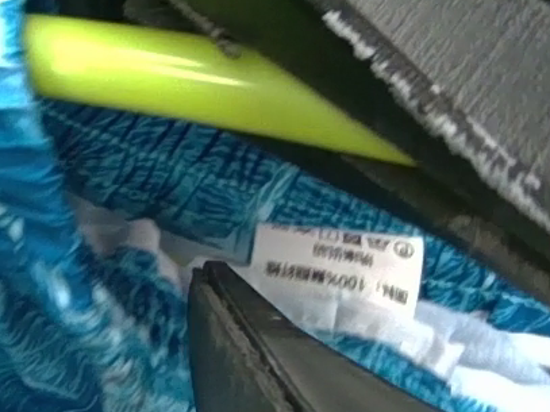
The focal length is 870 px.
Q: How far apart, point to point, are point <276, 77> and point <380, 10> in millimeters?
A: 14 millimeters.
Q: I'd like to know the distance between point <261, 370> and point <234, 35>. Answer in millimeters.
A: 38 millimeters.
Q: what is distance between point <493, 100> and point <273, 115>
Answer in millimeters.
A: 24 millimeters.
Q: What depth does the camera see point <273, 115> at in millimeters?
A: 106 millimeters.
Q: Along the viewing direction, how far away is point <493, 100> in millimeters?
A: 99 millimeters.
